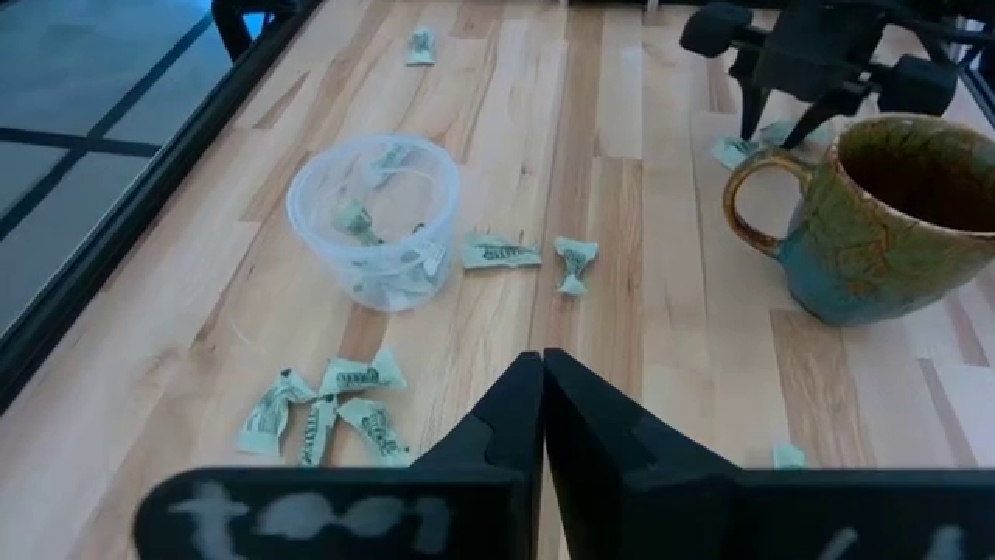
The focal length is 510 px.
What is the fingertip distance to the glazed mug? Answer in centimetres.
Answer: approx 25 cm
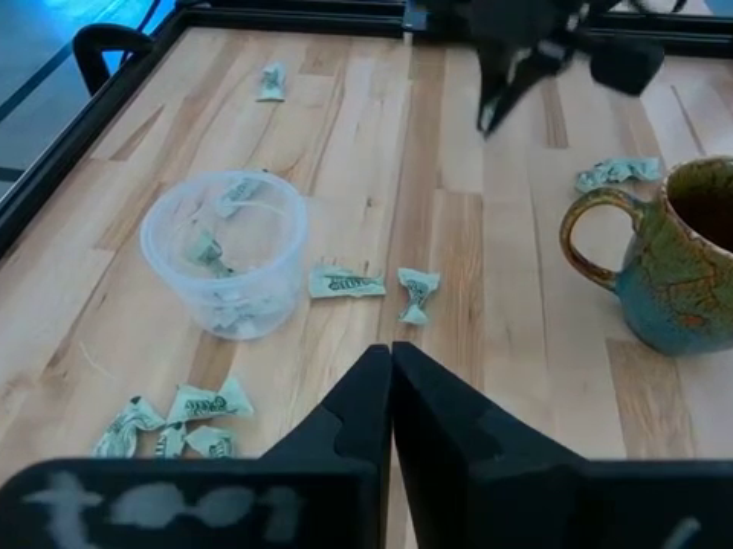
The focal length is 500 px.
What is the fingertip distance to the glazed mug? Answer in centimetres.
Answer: approx 25 cm
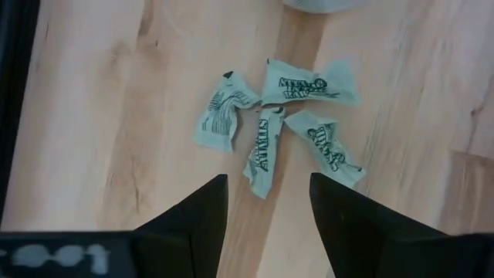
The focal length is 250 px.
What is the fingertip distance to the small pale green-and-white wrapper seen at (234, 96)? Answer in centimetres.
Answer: approx 7 cm
